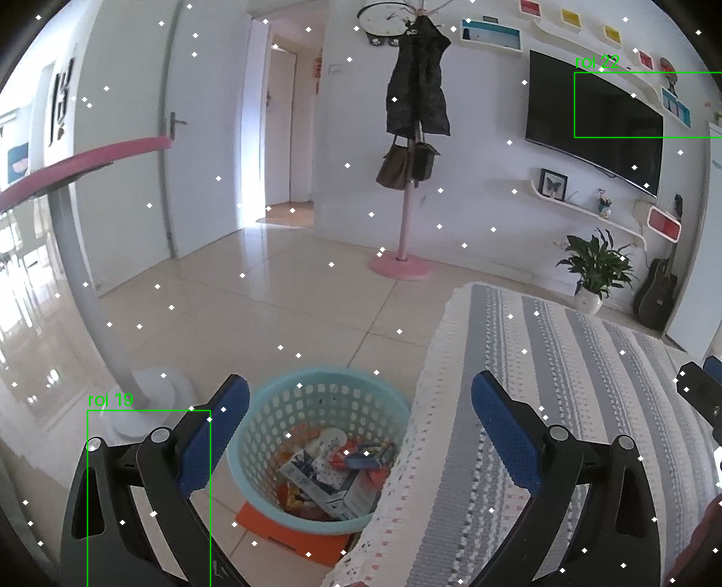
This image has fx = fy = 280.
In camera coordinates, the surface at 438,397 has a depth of thirteen inches.
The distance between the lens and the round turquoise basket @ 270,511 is nine inches.
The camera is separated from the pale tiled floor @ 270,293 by fifty-one inches.
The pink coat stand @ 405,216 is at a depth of fifty-nine inches.
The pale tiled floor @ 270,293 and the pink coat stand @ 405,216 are thirty-three inches apart.
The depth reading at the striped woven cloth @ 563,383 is thirteen inches.
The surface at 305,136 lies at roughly one hundred fourteen inches from the camera.
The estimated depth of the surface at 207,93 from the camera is fifty-three inches.
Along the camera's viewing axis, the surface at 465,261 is sixty-seven inches out.
